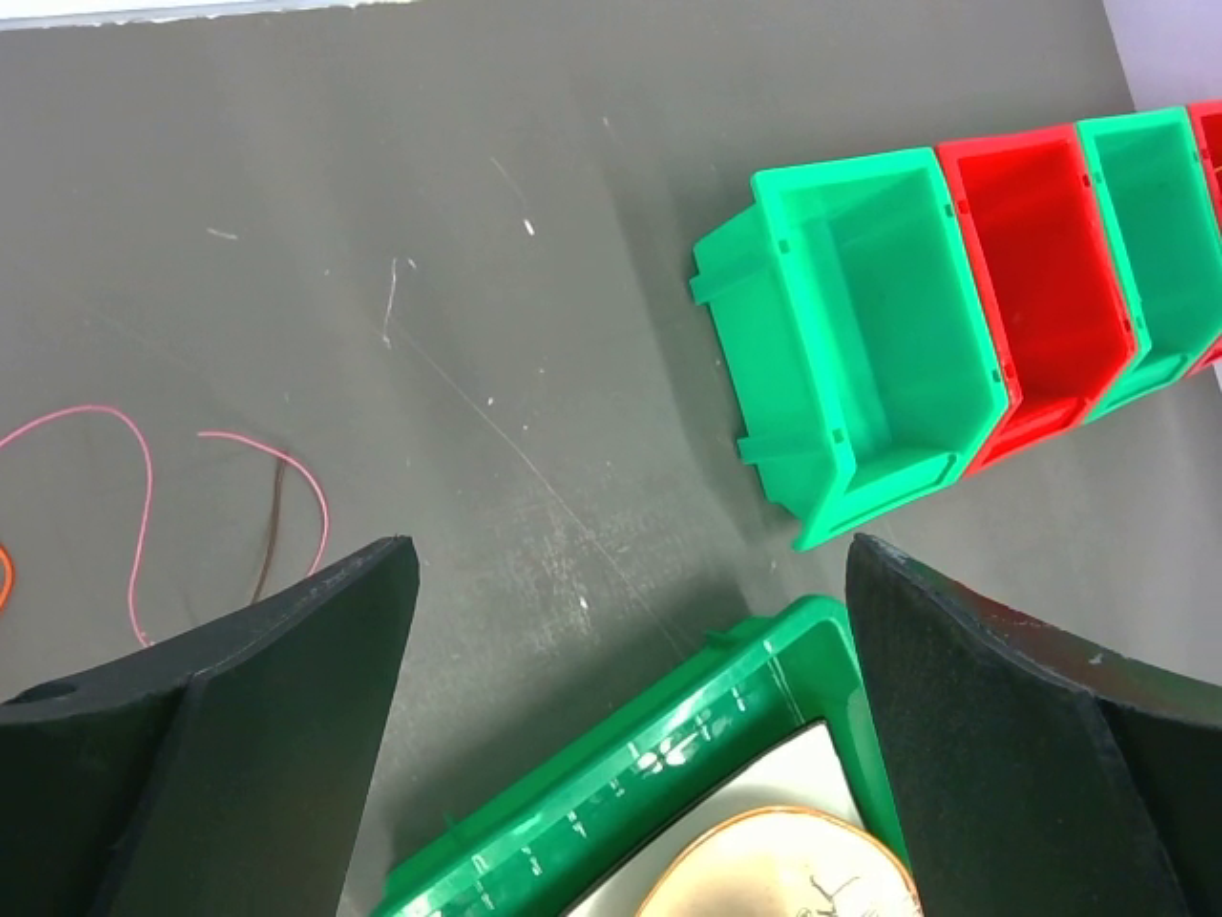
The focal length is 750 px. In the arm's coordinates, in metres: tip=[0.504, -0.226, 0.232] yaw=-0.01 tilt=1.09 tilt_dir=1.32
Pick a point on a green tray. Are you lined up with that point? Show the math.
Green tray: at (837, 287)
Where the gripper would land if lowered vertically: (437, 571)
Error right in the image ≈ 0.226 m
Error up in the image ≈ 0.170 m
Image right, in the arm's axes = (cos(yaw), sin(yaw)) = (cos(-0.01), sin(-0.01)) = (1.000, -0.010)
Image up, in the arm's axes = (-sin(yaw), cos(yaw)) = (0.010, 1.000)
Move = error right · image right + error up · image up = 0.226 · (1.000, -0.010) + 0.170 · (0.010, 1.000) = (0.228, 0.168) m
New position = tip + move = (0.504, -0.226) + (0.228, 0.168) = (0.732, -0.058) m
Length of the move = √(0.228² + 0.168²) = 0.283 m
Lined up (within 0.02 m)? 0.283 ≥ 0.02, so no
